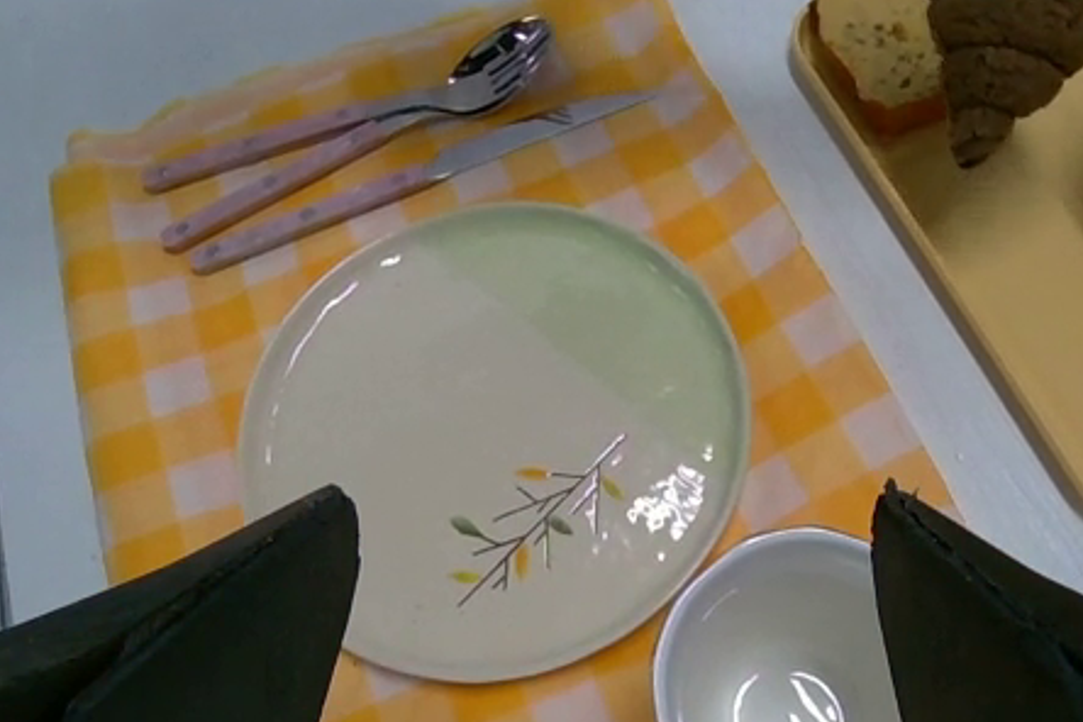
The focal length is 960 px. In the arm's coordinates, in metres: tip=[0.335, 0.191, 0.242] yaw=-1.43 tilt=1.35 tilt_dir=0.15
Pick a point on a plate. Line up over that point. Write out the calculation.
Plate: at (511, 379)
Going straight down, the gripper lands at: (649, 664)
Error right in the image ≈ -0.065 m
Error up in the image ≈ 0.140 m
Image right, in the arm's axes = (cos(yaw), sin(yaw)) = (cos(-1.43), sin(-1.43)) = (0.140, -0.990)
Image up, in the arm's axes = (-sin(yaw), cos(yaw)) = (0.990, 0.140)
Move = error right · image right + error up · image up = -0.065 · (0.140, -0.990) + 0.140 · (0.990, 0.140) = (0.130, 0.084) m
Target = tip + move = (0.335, 0.191) + (0.130, 0.084) = (0.465, 0.275) m
Length of the move = √(0.130² + 0.084²) = 0.155 m
Lined up to begin with (within 0.02 m)? 0.155 ≥ 0.02, so no
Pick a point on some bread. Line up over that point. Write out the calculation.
Bread: at (874, 28)
Going straight down, the gripper lands at: (649, 664)
Error right in the image ≈ 0.099 m
Error up in the image ≈ 0.310 m
Image right, in the arm's axes = (cos(yaw), sin(yaw)) = (cos(-1.43), sin(-1.43)) = (0.140, -0.990)
Image up, in the arm's axes = (-sin(yaw), cos(yaw)) = (0.990, 0.140)
Move = error right · image right + error up · image up = 0.099 · (0.140, -0.990) + 0.310 · (0.990, 0.140) = (0.321, -0.055) m
Target = tip + move = (0.335, 0.191) + (0.321, -0.055) = (0.656, 0.136) m
Length of the move = √(0.321² + (-0.055)²) = 0.326 m
Lined up to begin with (within 0.02 m)? 0.326 ≥ 0.02, so no
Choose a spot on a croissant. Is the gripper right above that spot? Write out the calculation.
Croissant: at (1013, 32)
Going straight down, the gripper lands at: (649, 664)
Error right in the image ≈ 0.130 m
Error up in the image ≈ 0.227 m
Image right, in the arm's axes = (cos(yaw), sin(yaw)) = (cos(-1.43), sin(-1.43)) = (0.140, -0.990)
Image up, in the arm's axes = (-sin(yaw), cos(yaw)) = (0.990, 0.140)
Move = error right · image right + error up · image up = 0.130 · (0.140, -0.990) + 0.227 · (0.990, 0.140) = (0.243, -0.097) m
Target = tip + move = (0.335, 0.191) + (0.243, -0.097) = (0.578, 0.094) m
Length of the move = √(0.243² + (-0.097)²) = 0.262 m
Lined up (within 0.02 m)? 0.262 ≥ 0.02, so no
